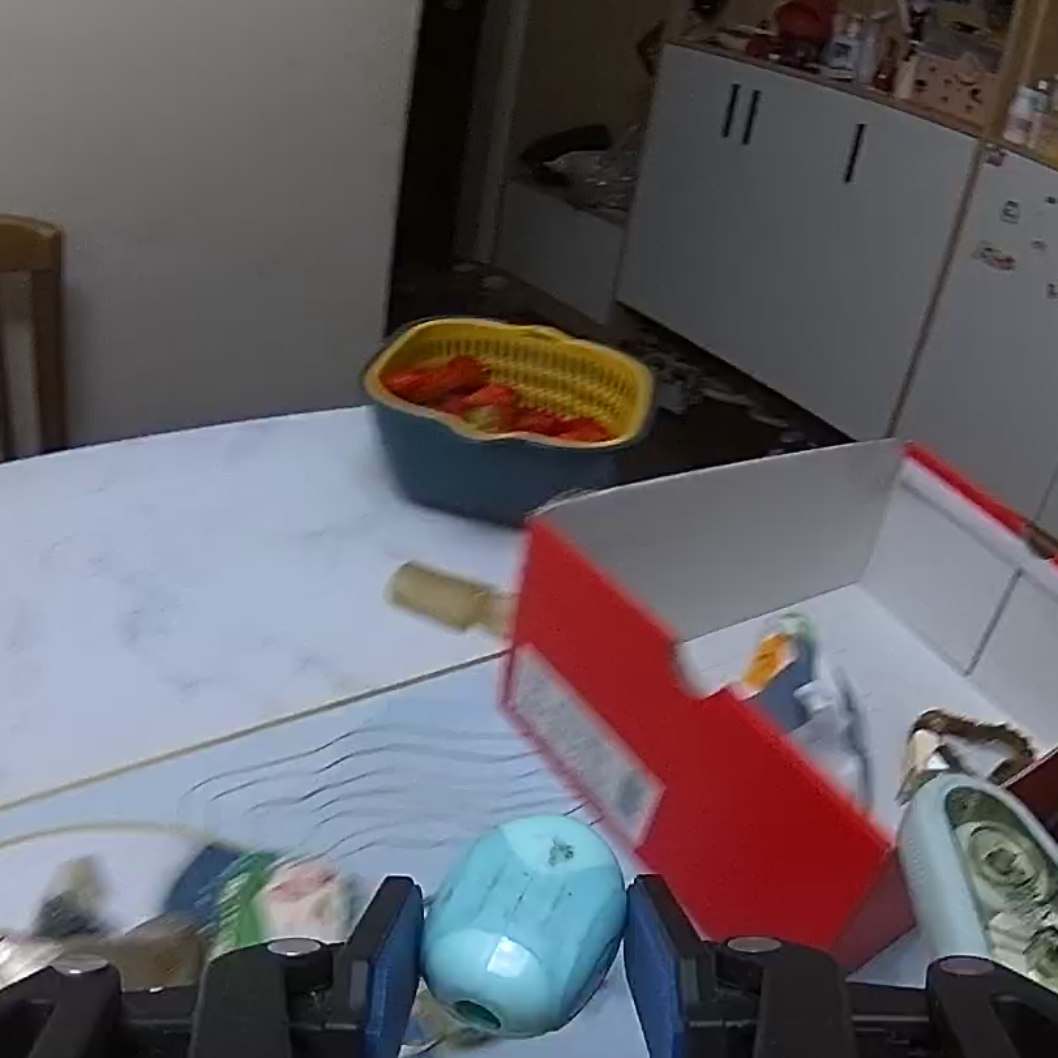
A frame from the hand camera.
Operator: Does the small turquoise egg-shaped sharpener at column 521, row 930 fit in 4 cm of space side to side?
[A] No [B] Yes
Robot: [B] Yes
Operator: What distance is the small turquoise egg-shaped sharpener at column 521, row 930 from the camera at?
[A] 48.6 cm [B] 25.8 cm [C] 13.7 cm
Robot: [C] 13.7 cm
